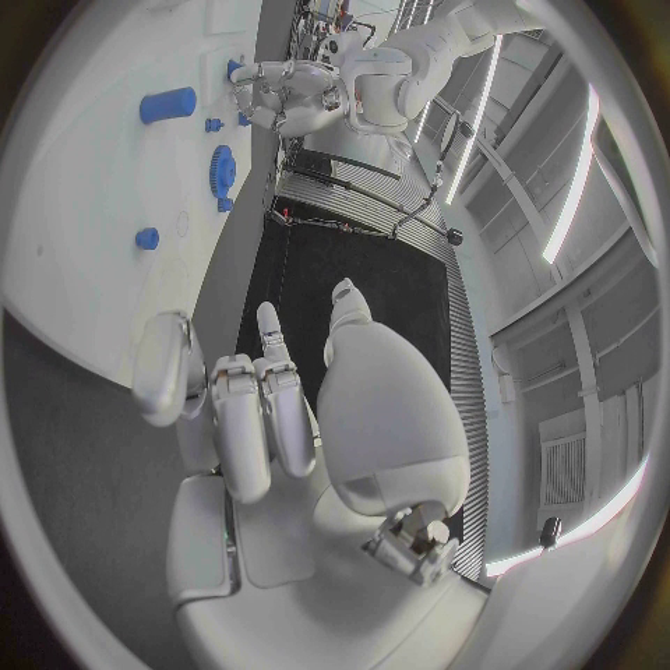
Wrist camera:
Looking at this photo, what's the depth of the blue gear at x=222, y=170?

about 19.6 centimetres

Is it the case that pixel x=197, y=257 is closer to the camera than pixel x=436, y=299?

yes

Q: distance between the blue gear at x=222, y=170 and pixel x=261, y=155?

about 29.5 centimetres

dist pixel x=359, y=263 to pixel x=316, y=136?

about 63.4 centimetres

If I'm looking through this camera, how far away is pixel x=316, y=136?

about 56.8 centimetres

